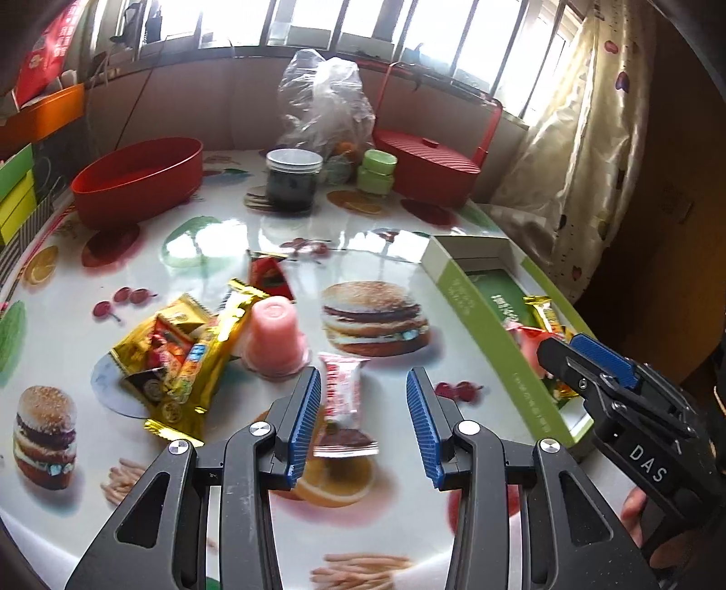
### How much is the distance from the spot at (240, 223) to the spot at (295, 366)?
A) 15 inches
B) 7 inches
B

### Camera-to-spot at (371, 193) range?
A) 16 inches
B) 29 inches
A

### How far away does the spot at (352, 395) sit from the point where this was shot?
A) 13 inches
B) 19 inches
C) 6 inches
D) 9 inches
C

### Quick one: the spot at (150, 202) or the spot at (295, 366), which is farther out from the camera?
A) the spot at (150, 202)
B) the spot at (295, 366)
A

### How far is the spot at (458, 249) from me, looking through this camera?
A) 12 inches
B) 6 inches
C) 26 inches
A

